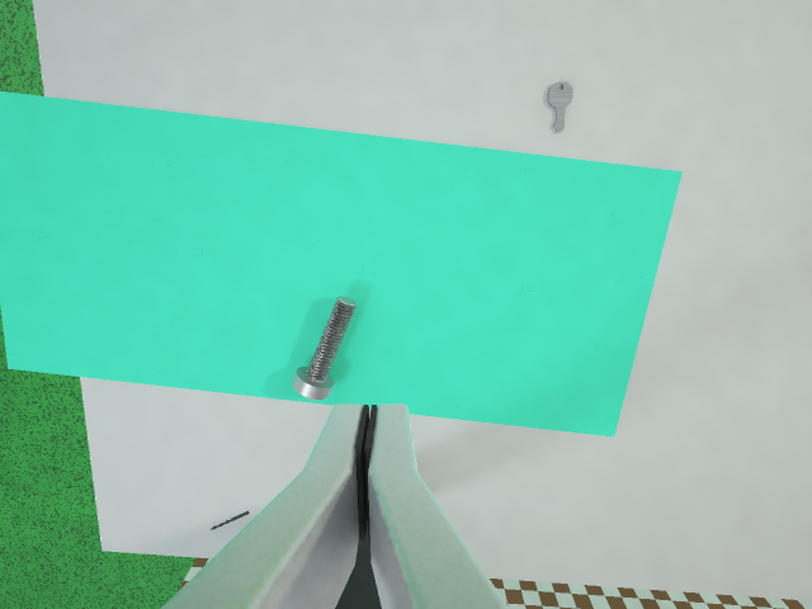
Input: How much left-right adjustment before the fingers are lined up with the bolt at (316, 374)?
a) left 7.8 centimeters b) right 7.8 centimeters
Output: a) left 7.8 centimeters
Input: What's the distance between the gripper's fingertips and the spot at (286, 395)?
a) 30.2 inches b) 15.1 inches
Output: b) 15.1 inches
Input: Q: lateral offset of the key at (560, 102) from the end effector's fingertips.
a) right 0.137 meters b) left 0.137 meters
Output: a) right 0.137 meters
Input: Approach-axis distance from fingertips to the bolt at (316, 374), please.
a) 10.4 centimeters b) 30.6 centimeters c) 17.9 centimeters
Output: b) 30.6 centimeters
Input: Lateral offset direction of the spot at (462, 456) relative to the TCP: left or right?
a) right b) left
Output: a) right
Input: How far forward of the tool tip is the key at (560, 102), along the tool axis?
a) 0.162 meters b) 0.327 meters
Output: b) 0.327 meters
